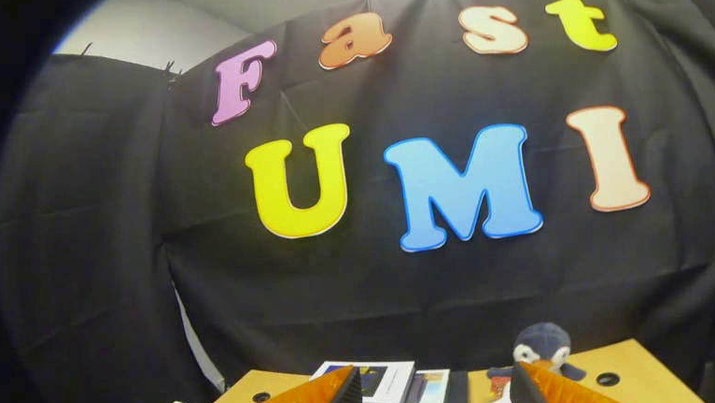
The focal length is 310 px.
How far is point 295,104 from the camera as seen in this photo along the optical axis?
0.899m

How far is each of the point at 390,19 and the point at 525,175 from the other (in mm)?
703

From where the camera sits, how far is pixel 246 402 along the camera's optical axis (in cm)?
63.6

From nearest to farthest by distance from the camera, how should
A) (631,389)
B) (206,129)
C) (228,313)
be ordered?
(631,389) < (228,313) < (206,129)

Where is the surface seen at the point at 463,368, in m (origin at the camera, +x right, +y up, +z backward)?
(0.255, -0.497, -0.648)

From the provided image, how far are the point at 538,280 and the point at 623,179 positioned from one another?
363 mm

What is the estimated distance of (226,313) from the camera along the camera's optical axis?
0.947 m

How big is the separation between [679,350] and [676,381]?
0.978 ft

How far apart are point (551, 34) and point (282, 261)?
3.550 feet

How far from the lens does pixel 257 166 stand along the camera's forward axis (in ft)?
3.030

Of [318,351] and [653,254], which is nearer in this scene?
[653,254]

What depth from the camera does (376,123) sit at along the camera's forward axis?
0.790 metres

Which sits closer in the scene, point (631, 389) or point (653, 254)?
point (631, 389)

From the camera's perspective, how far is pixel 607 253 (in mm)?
533

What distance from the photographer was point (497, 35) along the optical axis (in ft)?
2.268

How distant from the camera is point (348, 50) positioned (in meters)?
0.859

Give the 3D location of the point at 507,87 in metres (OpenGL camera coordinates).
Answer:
(0.352, 0.351, -0.669)

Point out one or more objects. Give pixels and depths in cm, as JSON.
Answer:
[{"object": "dark blue penguin plush", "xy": [541, 349], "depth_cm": 35.5}, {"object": "wooden table", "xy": [652, 381], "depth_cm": 27.9}]
